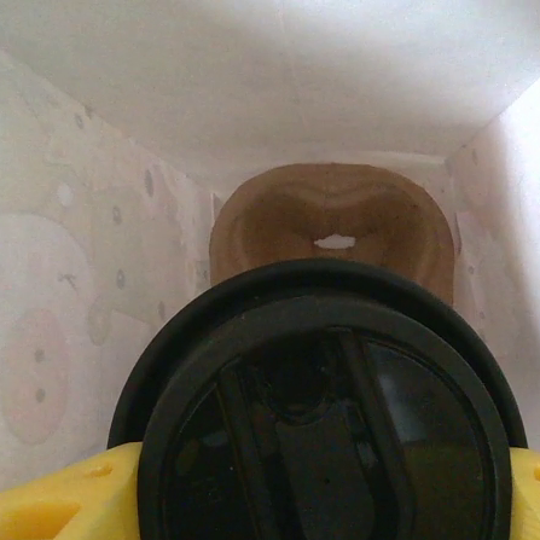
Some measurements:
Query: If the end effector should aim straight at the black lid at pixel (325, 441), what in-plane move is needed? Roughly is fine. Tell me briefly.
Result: Just 0 centimetres to the right and 1 centimetre up.
